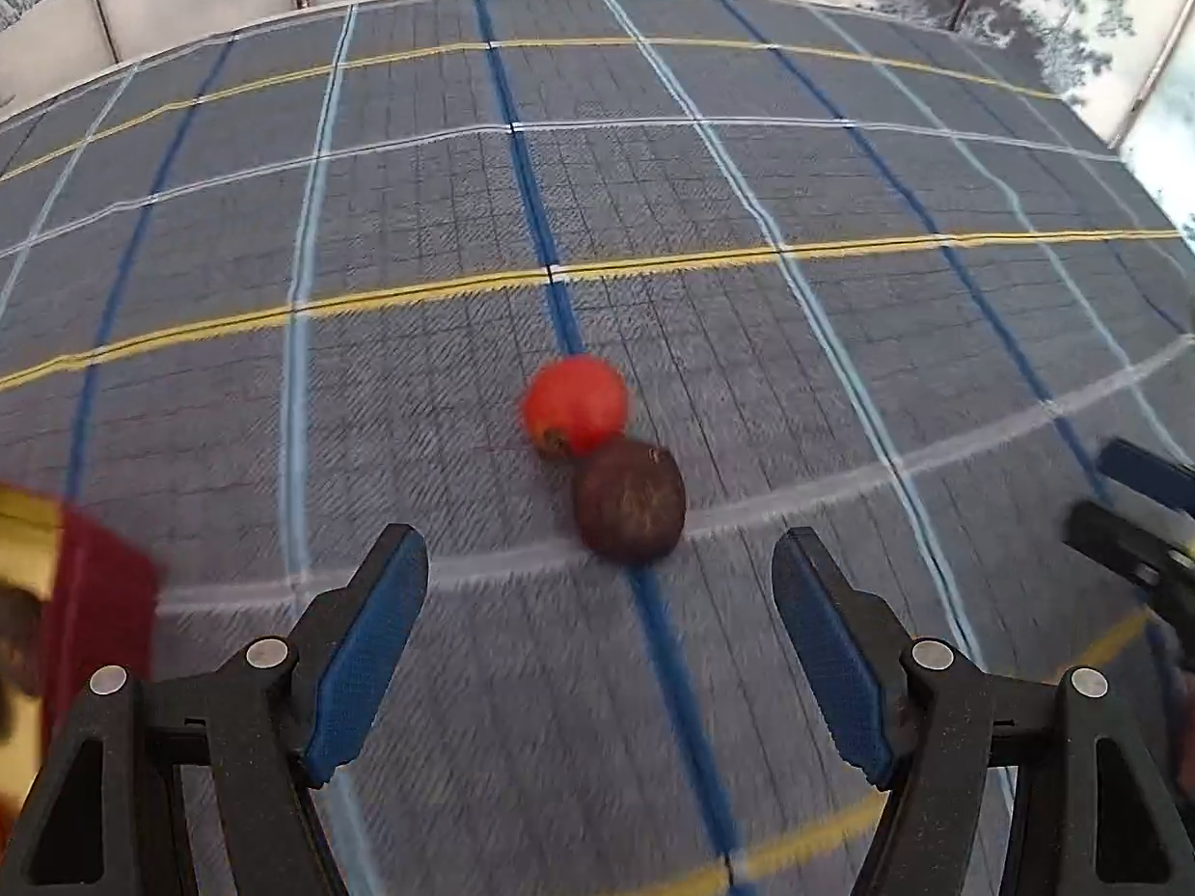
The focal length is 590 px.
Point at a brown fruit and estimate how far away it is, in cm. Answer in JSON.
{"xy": [629, 512], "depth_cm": 16.0}
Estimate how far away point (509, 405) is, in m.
0.200
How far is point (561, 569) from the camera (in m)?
0.171
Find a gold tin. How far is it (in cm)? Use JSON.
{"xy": [103, 573], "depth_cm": 12.0}
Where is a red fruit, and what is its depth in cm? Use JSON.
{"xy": [573, 404], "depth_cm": 17.4}
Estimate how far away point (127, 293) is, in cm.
21.2
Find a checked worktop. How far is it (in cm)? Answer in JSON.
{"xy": [788, 187], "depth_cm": 28.4}
